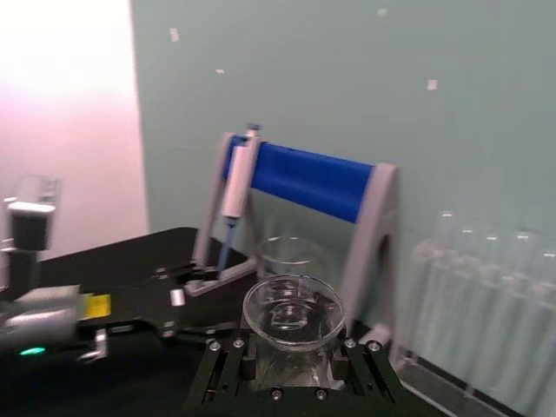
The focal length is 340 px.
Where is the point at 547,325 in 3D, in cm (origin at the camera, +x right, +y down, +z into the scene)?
(29.1, 12.5, 36.3)

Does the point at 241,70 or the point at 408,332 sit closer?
the point at 408,332

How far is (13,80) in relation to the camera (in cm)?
77.5

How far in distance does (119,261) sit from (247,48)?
47.1 centimetres

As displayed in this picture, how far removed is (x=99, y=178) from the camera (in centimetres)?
95.5

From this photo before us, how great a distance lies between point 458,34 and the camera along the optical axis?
36.9cm

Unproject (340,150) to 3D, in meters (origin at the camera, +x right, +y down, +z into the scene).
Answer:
(0.096, -0.087, 0.513)

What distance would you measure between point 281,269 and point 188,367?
0.568 feet

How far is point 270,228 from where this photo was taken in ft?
2.177

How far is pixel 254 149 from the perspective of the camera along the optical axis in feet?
1.598

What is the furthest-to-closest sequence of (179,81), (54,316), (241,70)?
1. (179,81)
2. (241,70)
3. (54,316)

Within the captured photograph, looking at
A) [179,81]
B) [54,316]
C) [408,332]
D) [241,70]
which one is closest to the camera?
[54,316]

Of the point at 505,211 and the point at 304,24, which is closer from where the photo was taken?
the point at 505,211

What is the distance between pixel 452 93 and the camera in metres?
0.385

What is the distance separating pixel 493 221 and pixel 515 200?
0.108 feet

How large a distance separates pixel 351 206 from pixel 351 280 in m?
0.084

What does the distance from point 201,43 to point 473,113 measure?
0.550 meters

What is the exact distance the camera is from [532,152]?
13.48 inches

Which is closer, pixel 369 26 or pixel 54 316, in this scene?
pixel 54 316

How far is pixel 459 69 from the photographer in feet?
1.229

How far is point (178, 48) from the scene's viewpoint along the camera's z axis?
0.766 m

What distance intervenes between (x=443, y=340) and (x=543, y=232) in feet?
0.622

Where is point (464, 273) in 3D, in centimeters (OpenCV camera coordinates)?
(19.5, 6.7, 35.1)
